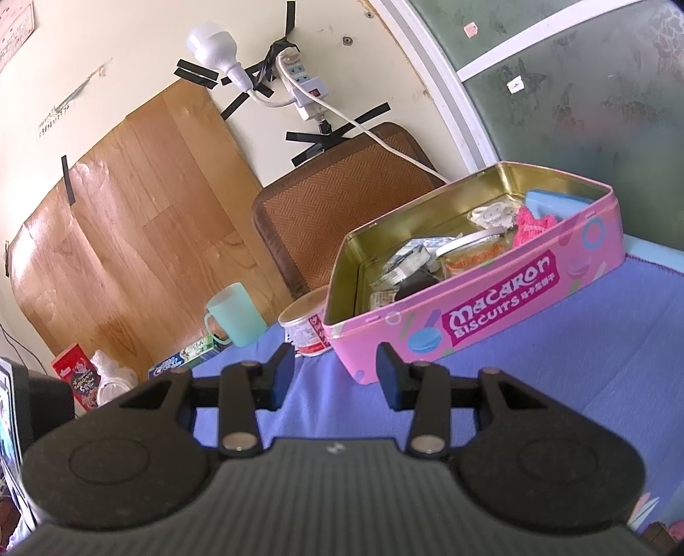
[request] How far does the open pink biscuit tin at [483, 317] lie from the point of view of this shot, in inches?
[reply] About 9.1 inches from the camera.
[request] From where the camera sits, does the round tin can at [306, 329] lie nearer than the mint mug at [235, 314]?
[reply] Yes.
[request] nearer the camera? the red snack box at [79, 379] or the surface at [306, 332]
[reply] The surface at [306, 332], I think.
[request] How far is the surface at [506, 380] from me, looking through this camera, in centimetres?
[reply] It's about 7.9 centimetres away.
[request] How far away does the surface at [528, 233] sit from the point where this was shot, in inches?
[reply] Around 9.9 inches.
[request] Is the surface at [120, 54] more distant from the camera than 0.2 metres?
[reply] Yes.
